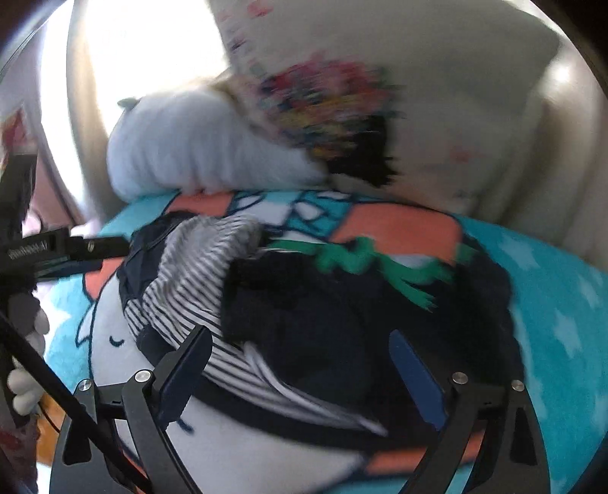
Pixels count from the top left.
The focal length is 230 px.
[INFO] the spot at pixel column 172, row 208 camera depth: 32.2 cm
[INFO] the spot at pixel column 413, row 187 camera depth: 21.3 cm
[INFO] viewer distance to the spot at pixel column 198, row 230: 20.9 cm
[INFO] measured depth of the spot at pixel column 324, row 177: 26.6 cm
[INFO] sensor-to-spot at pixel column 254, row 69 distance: 16.8 cm
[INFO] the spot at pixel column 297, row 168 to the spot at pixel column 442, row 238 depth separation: 5.9 cm
